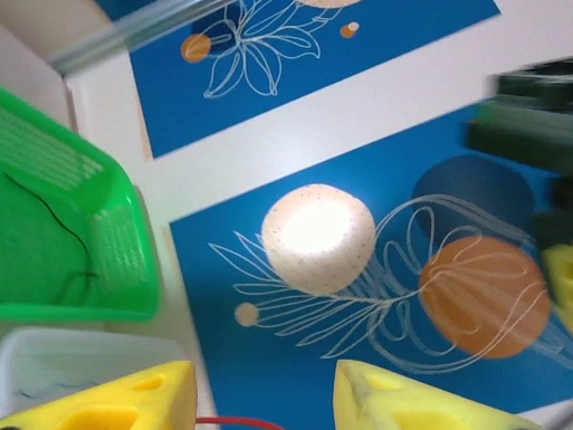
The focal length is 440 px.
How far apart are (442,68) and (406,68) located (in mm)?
55

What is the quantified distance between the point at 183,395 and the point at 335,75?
0.72m

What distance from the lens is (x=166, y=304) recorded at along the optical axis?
0.69 m

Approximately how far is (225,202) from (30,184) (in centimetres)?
28.8

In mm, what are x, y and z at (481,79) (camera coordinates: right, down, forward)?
(296, -205, 685)

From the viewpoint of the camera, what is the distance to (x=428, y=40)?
0.72 metres

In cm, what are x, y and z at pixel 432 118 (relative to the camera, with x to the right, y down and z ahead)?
(22.2, -14.6, 68.5)

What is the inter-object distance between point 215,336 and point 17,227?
0.32 m

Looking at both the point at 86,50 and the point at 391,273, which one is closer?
the point at 391,273

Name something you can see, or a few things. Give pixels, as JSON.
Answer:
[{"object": "black cable", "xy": [51, 211]}]

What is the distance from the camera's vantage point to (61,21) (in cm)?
78.5

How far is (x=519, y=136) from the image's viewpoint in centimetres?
11.8

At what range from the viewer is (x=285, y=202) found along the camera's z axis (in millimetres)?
697

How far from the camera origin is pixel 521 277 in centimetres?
59.7

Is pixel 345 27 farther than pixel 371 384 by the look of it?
Yes

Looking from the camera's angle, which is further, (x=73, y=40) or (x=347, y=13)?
(x=73, y=40)

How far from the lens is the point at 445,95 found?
0.69 meters

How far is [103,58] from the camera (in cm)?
85.7
